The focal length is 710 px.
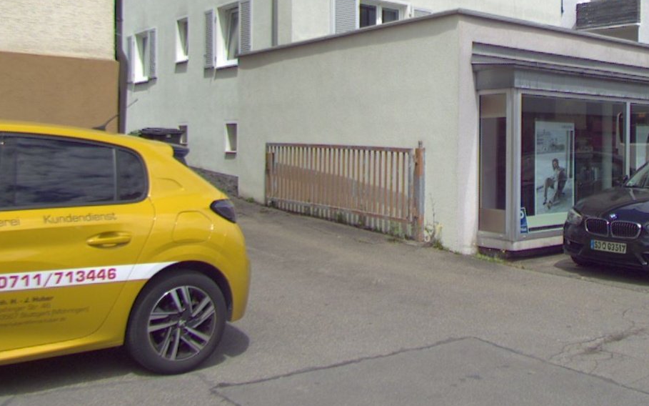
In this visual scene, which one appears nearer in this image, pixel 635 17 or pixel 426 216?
pixel 426 216

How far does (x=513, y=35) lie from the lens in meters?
9.49

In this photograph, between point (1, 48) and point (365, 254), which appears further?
point (365, 254)

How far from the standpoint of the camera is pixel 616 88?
9806 millimetres

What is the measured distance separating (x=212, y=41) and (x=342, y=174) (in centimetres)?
729

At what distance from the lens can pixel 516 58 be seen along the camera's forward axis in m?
9.64

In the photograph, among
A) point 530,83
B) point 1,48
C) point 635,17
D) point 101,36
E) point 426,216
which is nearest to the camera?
point 1,48

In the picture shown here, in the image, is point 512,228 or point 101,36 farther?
point 512,228

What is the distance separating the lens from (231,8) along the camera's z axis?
1702cm

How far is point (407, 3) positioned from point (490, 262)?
29.9 ft

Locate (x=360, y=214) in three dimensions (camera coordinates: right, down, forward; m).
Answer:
(0.58, 0.17, 10.89)

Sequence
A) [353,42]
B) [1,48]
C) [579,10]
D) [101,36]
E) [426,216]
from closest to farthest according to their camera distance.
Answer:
[1,48] → [101,36] → [426,216] → [353,42] → [579,10]

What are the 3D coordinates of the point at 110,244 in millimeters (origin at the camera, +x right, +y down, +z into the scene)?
(-1194, 216, 4217)

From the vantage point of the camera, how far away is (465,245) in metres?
9.22

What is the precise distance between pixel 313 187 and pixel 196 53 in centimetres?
757

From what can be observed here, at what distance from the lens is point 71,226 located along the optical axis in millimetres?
4086

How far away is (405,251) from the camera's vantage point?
357 inches

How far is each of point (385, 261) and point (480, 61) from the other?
2.81m

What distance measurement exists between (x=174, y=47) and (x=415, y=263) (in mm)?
12676

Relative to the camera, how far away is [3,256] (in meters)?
3.89

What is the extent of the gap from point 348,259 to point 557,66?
368cm

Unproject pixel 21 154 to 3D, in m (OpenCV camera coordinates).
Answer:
(-1.59, -0.25, 3.99)

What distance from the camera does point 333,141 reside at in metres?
11.5
